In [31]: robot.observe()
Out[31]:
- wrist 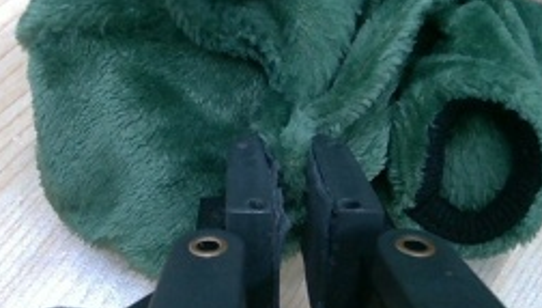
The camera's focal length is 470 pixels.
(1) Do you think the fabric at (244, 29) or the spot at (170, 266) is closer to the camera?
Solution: The spot at (170, 266)
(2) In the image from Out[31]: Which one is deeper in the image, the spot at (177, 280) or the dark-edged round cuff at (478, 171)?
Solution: The dark-edged round cuff at (478, 171)
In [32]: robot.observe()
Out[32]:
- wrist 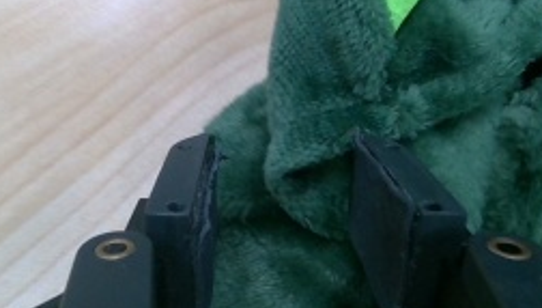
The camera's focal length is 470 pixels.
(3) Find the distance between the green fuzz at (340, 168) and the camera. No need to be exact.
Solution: 10cm
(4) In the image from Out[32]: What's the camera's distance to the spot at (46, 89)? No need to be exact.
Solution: 18cm
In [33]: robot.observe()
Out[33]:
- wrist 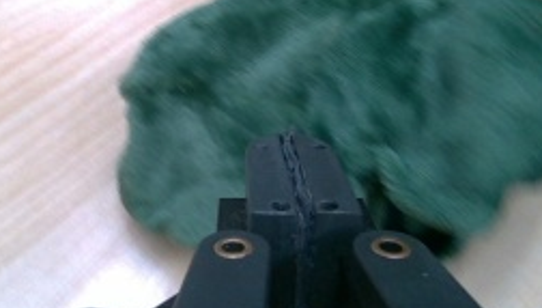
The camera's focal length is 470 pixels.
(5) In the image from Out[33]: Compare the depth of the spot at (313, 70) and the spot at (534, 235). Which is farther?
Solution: The spot at (534, 235)
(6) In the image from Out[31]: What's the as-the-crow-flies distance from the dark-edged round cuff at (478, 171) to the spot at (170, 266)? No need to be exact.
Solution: 8cm
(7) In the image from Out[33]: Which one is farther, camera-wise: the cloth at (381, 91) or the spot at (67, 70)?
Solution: The spot at (67, 70)
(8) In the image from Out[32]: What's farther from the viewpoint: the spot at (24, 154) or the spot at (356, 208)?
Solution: The spot at (24, 154)
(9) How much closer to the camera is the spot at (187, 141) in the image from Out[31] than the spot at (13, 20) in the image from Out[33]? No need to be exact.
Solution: 13cm
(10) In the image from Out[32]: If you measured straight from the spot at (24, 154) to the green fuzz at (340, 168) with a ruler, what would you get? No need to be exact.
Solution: 12cm
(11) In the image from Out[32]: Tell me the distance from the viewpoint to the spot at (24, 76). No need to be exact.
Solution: 18cm
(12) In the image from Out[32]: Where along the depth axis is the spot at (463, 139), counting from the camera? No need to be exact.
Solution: 12cm
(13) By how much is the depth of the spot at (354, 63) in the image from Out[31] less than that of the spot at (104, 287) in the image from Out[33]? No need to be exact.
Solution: 7cm
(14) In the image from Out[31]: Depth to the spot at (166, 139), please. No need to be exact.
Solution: 10cm
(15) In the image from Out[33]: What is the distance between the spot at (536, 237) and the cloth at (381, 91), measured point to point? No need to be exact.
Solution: 10cm
